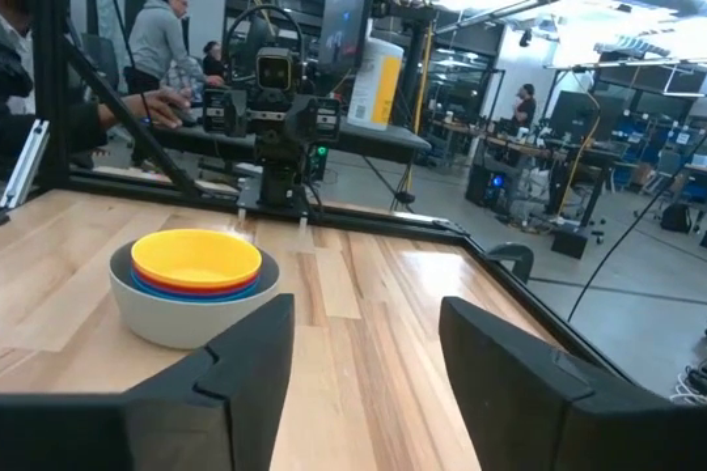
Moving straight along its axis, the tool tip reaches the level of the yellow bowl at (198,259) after 29.5 cm.
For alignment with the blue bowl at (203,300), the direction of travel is left.
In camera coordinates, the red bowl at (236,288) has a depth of 36.9 cm.
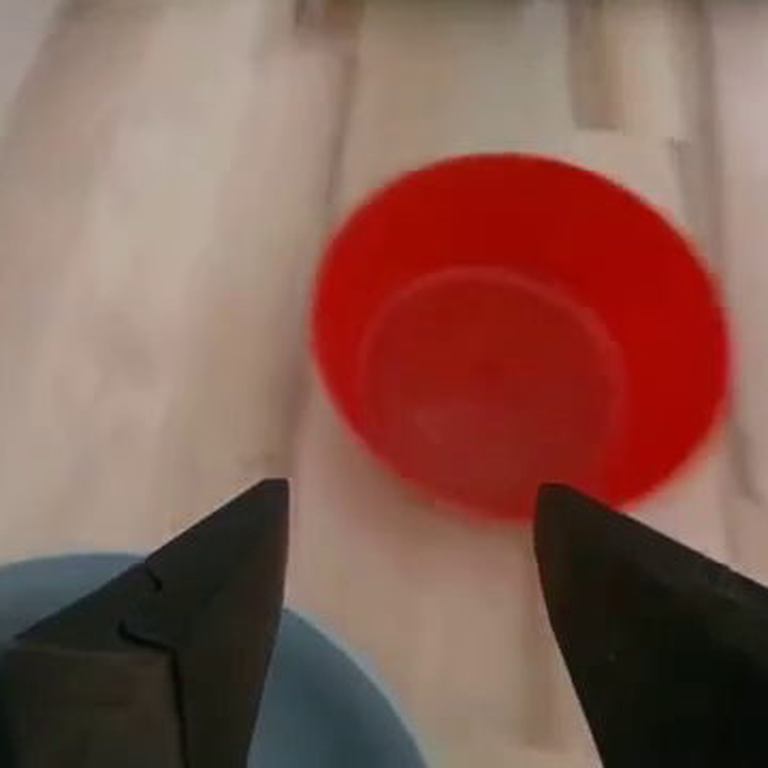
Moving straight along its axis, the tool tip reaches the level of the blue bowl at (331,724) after 1.6 cm.
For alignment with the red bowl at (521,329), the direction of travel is right.
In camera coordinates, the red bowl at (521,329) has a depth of 24.1 cm.
